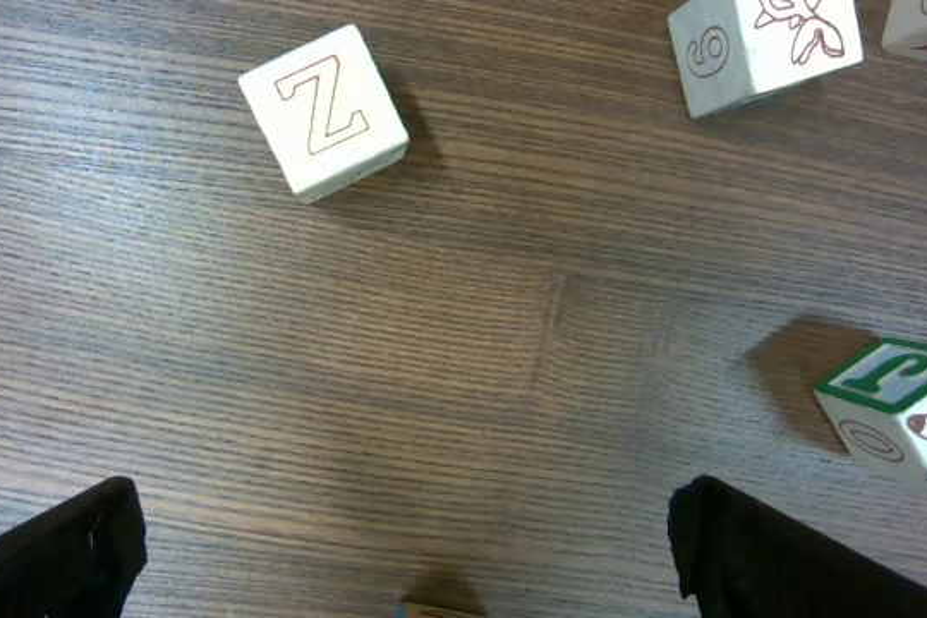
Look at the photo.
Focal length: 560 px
Checking alignment with the pale wooden cube @ (x=756, y=45): does the arm go left or right?
a: left b: right
=> b
Checking alignment with the cream cube @ (x=315, y=93): does the arm go left or right?
a: left b: right
=> a
Checking alignment with the brown sketch @ (x=708, y=52): does the arm go left or right?
a: right b: left
=> a
